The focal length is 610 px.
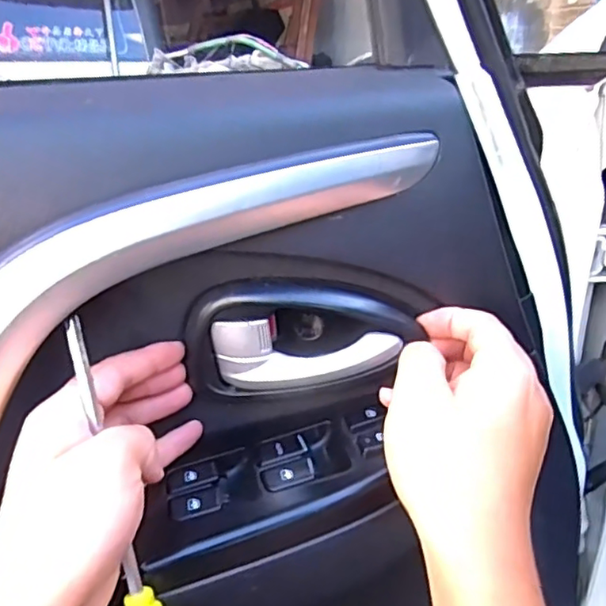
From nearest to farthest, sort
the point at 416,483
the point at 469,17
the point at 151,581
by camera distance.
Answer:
the point at 416,483 → the point at 151,581 → the point at 469,17

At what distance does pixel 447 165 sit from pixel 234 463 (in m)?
0.215

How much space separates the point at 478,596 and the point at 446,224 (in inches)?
7.25

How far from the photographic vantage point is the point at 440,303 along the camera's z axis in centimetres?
35.1

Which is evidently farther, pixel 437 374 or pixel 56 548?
pixel 437 374

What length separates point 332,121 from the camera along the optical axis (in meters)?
0.320

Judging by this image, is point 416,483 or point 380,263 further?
point 380,263

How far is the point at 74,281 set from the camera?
28.1 cm

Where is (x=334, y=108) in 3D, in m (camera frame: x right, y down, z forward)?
(0.017, -0.103, 0.322)

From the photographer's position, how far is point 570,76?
1.349ft

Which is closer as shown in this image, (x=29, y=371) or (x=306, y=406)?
(x=29, y=371)

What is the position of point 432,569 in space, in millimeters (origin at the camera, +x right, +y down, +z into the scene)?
(57, 118, 268)

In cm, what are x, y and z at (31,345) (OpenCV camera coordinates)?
(-12.9, 2.0, 28.9)

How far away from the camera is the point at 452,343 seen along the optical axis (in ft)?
1.133

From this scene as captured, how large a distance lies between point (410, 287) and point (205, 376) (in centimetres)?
13.2

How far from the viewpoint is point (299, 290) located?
345 millimetres

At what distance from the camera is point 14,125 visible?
0.282 metres

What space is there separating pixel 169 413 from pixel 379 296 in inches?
5.67

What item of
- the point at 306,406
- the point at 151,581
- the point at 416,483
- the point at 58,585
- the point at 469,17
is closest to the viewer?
the point at 58,585

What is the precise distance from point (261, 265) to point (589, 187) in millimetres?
283

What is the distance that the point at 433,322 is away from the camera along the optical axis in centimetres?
34.7

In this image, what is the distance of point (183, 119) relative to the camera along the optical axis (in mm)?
310

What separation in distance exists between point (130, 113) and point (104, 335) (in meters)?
0.119
